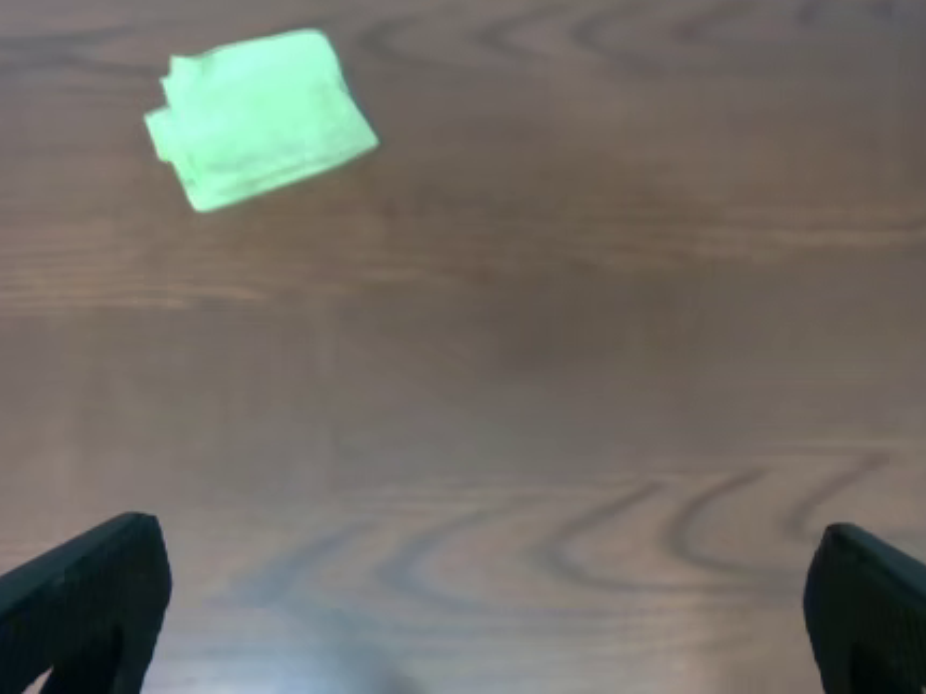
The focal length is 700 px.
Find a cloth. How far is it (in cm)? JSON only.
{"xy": [258, 123], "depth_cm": 57.3}
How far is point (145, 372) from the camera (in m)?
0.53
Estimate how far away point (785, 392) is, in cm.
57.1
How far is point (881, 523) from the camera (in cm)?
54.0
